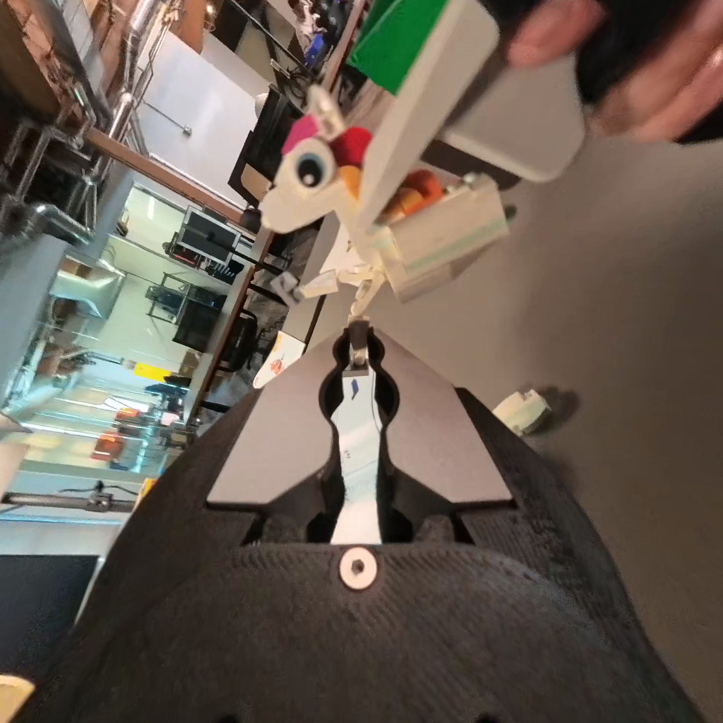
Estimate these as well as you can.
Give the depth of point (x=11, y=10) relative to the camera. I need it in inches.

113.3

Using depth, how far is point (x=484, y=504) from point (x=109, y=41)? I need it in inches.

259.3

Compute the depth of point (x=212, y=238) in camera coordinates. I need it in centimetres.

186.7

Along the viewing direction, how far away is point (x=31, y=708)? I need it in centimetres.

4.0

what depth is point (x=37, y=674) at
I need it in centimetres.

112.2

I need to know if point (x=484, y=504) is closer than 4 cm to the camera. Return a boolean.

False

